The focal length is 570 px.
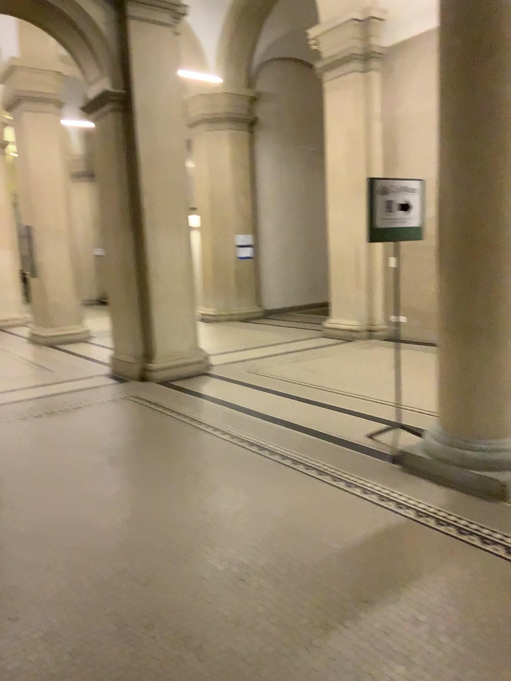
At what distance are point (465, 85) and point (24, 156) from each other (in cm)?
312

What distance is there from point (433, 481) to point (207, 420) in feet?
6.87

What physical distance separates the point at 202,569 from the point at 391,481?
136cm

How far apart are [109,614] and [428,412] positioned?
10.4ft

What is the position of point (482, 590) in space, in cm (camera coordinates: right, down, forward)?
(92, 104, 229)

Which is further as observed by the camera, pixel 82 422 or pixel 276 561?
pixel 82 422

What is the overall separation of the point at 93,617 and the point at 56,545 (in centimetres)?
69

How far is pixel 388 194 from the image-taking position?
363 centimetres

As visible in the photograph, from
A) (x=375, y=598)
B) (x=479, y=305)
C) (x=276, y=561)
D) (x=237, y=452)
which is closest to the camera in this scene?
(x=375, y=598)

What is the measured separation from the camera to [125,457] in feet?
13.2

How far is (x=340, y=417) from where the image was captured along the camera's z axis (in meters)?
4.69

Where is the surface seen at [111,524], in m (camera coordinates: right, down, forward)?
(-0.76, 1.02, 3.01)

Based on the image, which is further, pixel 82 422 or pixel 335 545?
pixel 82 422

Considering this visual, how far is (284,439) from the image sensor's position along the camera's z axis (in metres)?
4.28

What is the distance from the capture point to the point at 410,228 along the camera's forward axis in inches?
146

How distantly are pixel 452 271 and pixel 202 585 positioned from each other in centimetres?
226

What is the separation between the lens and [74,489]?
138 inches

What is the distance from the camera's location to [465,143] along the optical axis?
10.3 feet

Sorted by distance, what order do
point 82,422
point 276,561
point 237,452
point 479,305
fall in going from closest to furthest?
1. point 276,561
2. point 479,305
3. point 237,452
4. point 82,422

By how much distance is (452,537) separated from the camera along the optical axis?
271cm

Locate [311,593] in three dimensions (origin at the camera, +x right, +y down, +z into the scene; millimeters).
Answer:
(233, 1065, 2320)

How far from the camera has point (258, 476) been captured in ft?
11.7

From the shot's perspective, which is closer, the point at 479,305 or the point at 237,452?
the point at 479,305
